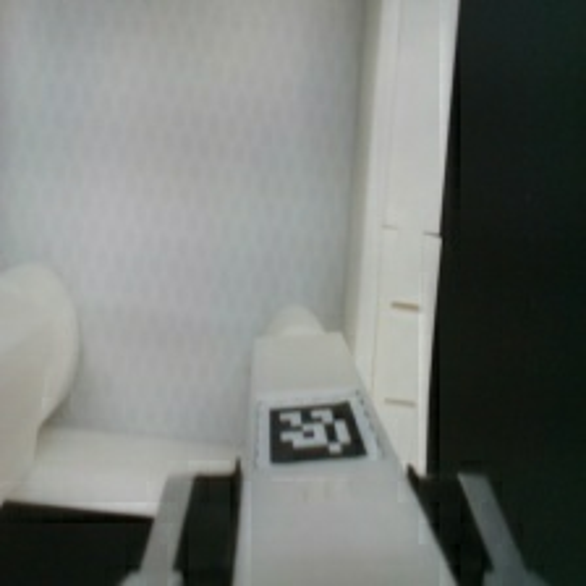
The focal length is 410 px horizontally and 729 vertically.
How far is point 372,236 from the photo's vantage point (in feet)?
0.480

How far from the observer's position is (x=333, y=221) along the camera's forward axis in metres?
0.171

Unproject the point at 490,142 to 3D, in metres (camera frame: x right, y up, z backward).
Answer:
(0.082, 0.035, -0.177)

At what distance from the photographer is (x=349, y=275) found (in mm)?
165

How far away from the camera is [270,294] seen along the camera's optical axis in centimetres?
17.1

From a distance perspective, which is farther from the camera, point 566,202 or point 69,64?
point 566,202

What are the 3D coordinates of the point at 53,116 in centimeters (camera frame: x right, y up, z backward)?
(-9.3, 3.7, -15.9)

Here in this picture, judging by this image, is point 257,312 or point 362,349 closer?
point 362,349

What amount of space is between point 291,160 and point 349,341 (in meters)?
0.047

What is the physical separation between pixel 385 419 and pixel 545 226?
0.091m

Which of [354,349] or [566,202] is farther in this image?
[566,202]

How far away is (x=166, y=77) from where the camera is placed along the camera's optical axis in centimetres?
16.1

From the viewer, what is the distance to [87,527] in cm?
17.2

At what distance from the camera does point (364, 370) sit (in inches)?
5.92

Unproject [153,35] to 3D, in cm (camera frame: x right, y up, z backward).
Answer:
(-5.5, 5.5, -16.0)

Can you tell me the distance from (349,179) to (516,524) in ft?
0.389

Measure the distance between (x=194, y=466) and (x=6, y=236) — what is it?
8.9 centimetres

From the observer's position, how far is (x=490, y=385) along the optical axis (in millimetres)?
184

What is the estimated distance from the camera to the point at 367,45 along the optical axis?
0.154 m

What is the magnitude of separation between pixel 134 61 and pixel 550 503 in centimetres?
21.0

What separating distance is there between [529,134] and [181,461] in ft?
0.535
